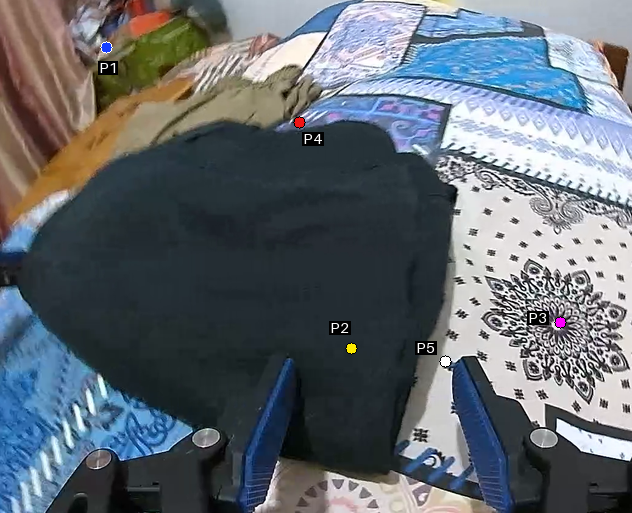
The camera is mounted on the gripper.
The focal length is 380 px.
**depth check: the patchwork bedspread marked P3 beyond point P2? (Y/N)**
Y

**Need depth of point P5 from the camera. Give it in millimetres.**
It's 164 mm away.

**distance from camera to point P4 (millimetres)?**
It's 360 mm away.

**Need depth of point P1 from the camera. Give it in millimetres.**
The camera is 1373 mm from point P1.

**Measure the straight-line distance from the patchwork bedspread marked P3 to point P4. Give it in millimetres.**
I get 293 mm.

